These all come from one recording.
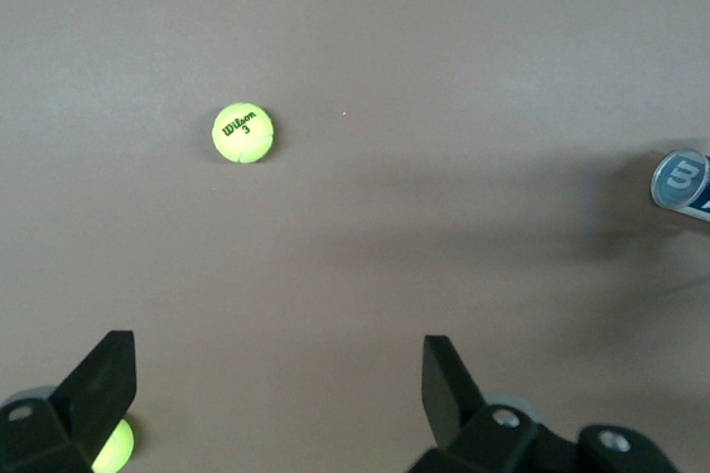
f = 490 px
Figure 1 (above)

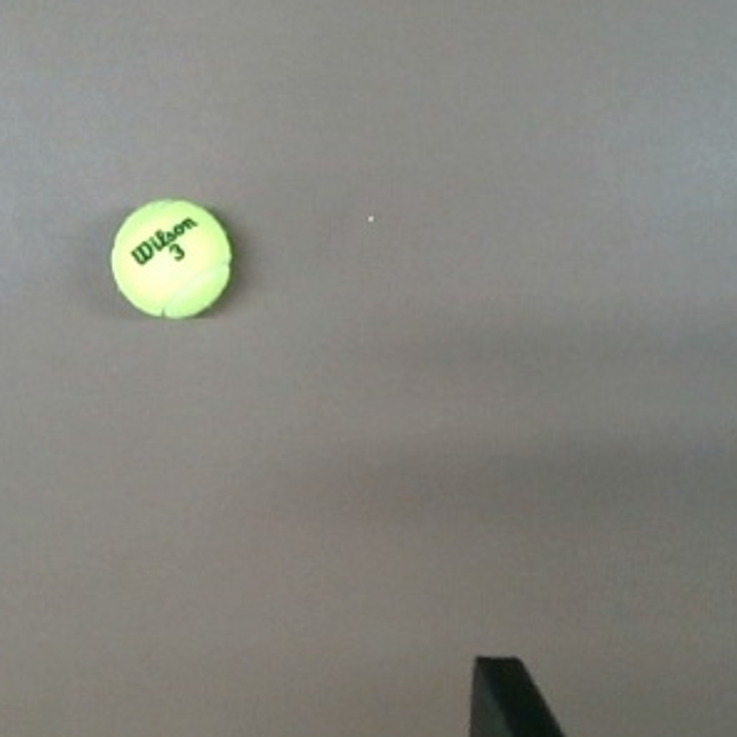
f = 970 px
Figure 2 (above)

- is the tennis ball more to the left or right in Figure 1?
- Left.
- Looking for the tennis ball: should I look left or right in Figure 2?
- Left.
